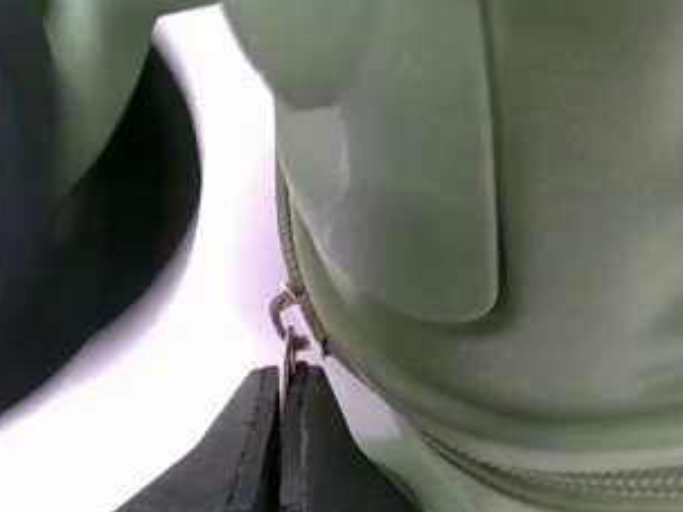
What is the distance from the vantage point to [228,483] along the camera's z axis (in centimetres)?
9.6

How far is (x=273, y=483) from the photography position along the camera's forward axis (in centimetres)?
10.6

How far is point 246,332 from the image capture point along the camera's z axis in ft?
0.958

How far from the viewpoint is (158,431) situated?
280 millimetres

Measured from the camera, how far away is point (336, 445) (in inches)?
4.30

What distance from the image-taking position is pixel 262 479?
10.1cm

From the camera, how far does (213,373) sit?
11.30 inches

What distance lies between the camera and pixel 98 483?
0.274m
